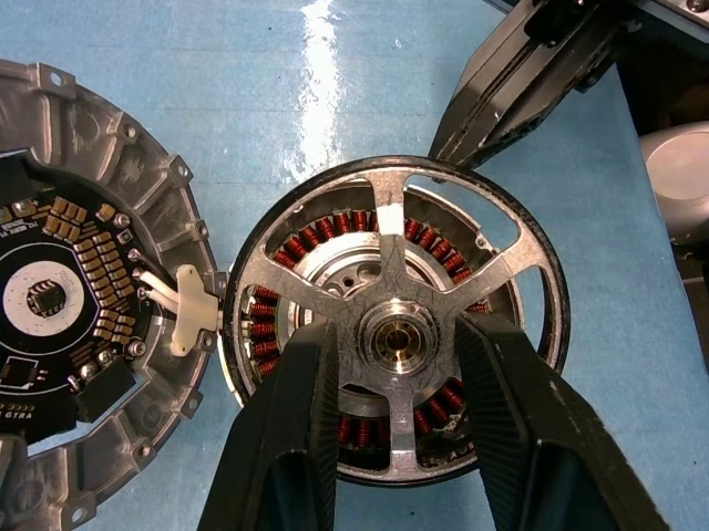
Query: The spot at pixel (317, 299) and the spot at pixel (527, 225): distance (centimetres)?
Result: I get 5.1 cm.
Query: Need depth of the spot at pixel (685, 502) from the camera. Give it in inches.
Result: Its depth is about 6.3 in.
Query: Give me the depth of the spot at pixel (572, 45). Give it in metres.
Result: 0.131 m from the camera.
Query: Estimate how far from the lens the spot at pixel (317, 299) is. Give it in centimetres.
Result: Roughly 10.1 cm from the viewpoint.
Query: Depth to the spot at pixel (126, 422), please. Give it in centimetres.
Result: Around 11.3 cm.
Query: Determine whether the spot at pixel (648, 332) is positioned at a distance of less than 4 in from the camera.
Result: No
